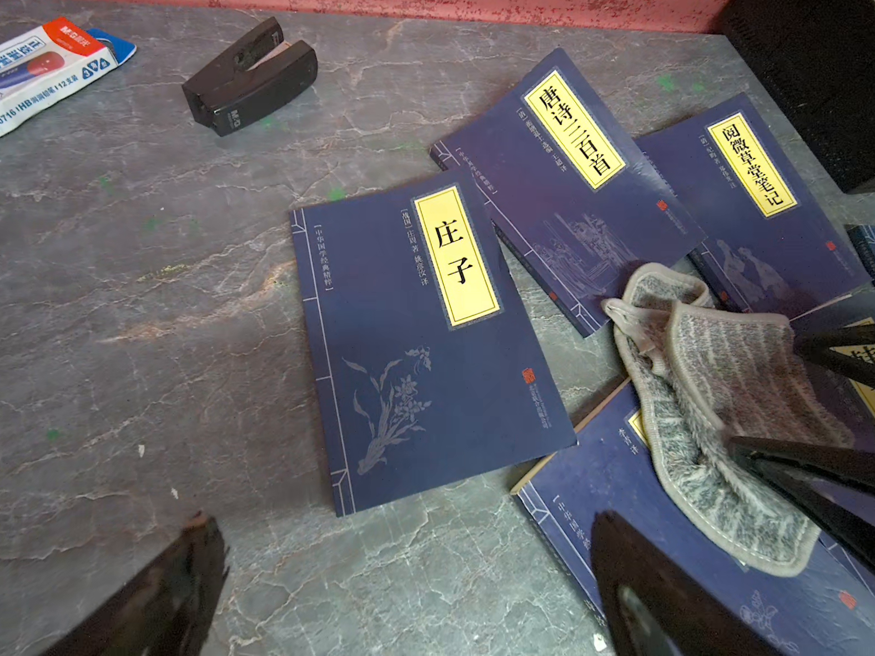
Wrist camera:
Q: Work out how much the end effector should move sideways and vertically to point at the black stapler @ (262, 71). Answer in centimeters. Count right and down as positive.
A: (-11.0, -11.8)
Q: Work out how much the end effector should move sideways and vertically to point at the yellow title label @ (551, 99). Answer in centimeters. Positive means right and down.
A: (11.7, -10.1)
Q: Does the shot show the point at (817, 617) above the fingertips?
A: no
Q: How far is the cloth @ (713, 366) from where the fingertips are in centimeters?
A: 24.6
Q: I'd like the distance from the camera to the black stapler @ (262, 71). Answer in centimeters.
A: 28.4
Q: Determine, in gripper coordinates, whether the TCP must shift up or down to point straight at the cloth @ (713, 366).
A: down
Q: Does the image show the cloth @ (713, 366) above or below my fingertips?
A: above
